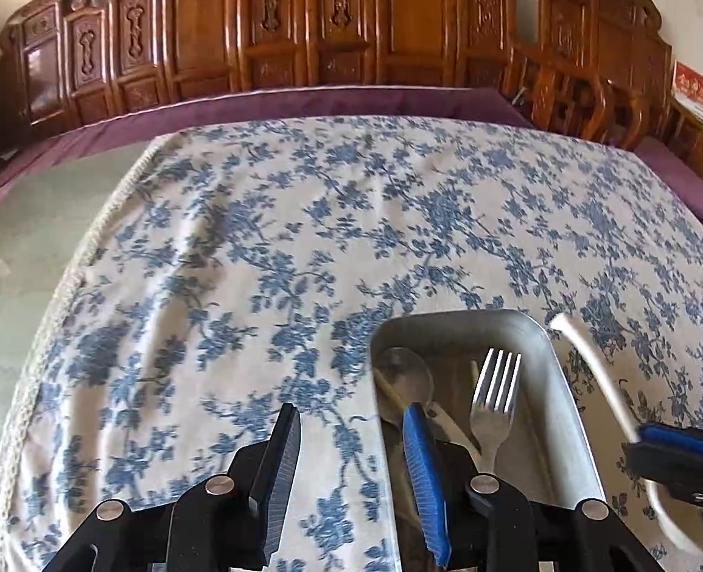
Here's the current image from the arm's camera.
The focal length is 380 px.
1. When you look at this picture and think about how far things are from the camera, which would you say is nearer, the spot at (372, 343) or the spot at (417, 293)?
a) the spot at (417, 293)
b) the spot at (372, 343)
b)
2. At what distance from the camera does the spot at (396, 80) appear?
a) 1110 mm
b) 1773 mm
a)
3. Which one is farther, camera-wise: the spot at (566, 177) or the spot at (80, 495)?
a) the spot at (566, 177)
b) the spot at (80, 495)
a)
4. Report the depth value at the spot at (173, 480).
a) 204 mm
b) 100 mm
a)
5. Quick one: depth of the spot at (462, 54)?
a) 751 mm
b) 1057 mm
b)
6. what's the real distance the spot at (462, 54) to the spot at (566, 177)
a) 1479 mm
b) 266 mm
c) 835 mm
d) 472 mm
c)
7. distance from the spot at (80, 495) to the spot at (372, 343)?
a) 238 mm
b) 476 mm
a)
